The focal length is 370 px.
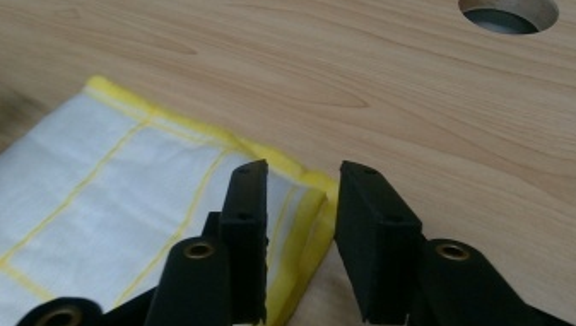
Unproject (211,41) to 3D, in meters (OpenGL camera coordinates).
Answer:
(-0.044, 0.068, -0.209)

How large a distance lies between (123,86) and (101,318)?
0.522ft

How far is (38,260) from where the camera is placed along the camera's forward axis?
0.402ft

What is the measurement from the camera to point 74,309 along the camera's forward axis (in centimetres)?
5.8

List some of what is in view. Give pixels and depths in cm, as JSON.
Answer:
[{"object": "cloth", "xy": [77, 229], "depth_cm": 13.0}]

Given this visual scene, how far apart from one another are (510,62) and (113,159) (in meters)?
0.191

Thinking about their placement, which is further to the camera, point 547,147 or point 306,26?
point 306,26

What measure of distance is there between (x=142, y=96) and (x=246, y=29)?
0.071 meters

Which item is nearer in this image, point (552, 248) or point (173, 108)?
point (552, 248)

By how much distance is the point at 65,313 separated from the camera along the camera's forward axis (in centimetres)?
5.7

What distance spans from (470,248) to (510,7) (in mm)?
218

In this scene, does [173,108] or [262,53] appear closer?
[173,108]

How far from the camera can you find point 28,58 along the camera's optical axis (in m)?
0.208

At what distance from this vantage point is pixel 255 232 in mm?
72

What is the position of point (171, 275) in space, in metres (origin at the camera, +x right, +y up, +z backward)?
(-0.020, -0.020, -0.062)

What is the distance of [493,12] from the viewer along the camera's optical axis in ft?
0.761

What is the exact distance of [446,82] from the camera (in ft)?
0.601

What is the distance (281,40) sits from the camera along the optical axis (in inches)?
8.16
